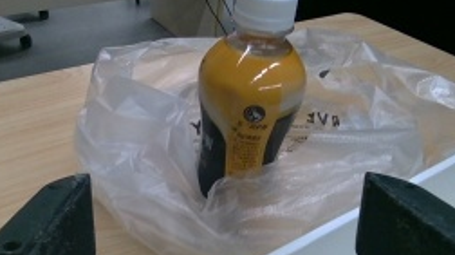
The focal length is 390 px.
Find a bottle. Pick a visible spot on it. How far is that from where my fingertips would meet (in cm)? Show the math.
Where the fingertips would meet: at (219, 201), depth ≈ 11.4 cm
Bottle: at (253, 85), depth ≈ 19.6 cm
Ahead = object depth − fingertip depth = 19.6 − 11.4 = 8.2 cm
Right of the fingertips ≈ 2.4 cm
Down from the fingertips ≈ -5.2 cm
Straight-line distance = √(ahead² + right² + down²) = √(8.2² + 2.4² + (-5.2)²) = 10.0 cm
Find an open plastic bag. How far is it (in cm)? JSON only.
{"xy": [165, 156], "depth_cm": 23.8}
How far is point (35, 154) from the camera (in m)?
0.340
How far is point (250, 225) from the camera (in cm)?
18.7
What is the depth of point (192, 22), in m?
1.797
